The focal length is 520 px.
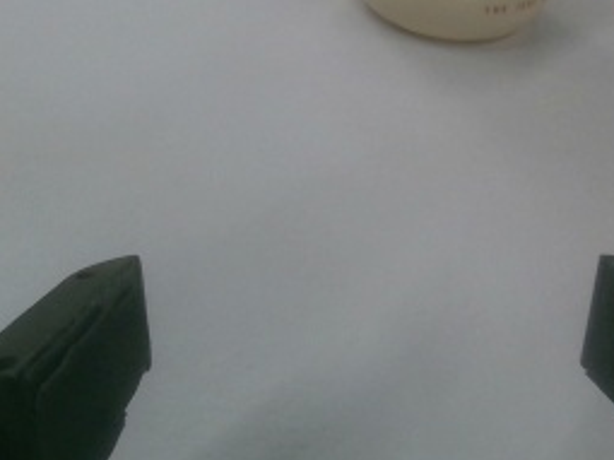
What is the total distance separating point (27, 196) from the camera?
0.617ft

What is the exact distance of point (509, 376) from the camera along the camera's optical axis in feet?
0.48

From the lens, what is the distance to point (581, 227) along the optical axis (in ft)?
0.61

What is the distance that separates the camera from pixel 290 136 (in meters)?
0.22

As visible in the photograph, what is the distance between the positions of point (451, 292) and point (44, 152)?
16.0cm

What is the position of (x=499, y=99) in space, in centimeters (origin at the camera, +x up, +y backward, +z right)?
(5.9, -23.9, 8.8)

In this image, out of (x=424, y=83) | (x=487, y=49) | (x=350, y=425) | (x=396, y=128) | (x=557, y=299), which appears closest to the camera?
(x=350, y=425)

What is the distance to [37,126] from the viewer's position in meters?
0.21

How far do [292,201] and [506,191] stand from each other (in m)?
0.08

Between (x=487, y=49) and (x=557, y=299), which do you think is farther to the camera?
(x=487, y=49)

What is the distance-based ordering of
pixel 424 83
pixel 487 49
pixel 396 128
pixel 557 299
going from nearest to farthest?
pixel 557 299 → pixel 396 128 → pixel 424 83 → pixel 487 49

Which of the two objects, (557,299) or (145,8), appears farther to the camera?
(145,8)

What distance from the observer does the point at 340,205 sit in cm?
19.0

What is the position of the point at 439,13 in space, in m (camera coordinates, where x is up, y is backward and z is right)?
(0.105, -0.255, 0.064)

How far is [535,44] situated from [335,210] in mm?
166

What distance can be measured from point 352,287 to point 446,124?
0.10 m

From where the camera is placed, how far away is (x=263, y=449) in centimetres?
13.1

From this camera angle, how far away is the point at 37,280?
0.537 feet

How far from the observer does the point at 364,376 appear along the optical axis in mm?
145

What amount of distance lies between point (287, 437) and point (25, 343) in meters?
0.08

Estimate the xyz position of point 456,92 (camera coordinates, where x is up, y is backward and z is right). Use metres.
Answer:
(0.063, -0.242, 0.069)

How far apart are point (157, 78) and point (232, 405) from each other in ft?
0.53

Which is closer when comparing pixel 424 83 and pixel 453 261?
pixel 453 261
